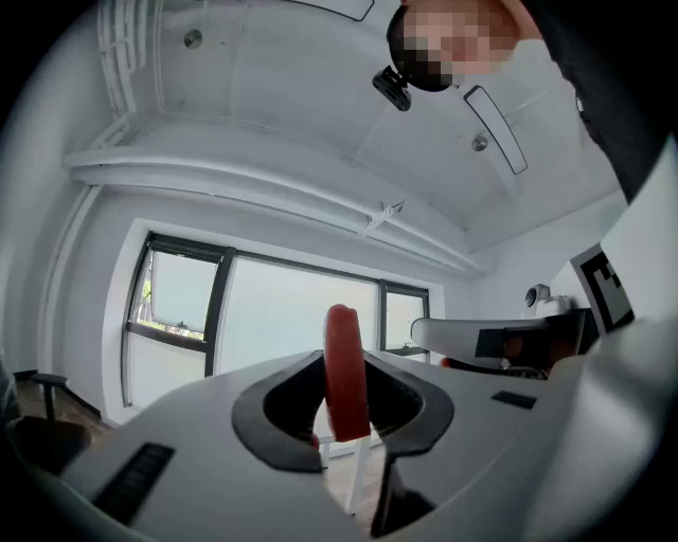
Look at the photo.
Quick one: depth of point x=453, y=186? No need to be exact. 192cm
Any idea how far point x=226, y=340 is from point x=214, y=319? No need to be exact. 21cm
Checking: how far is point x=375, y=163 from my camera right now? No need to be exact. 177cm
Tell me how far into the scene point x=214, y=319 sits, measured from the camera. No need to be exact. 105cm
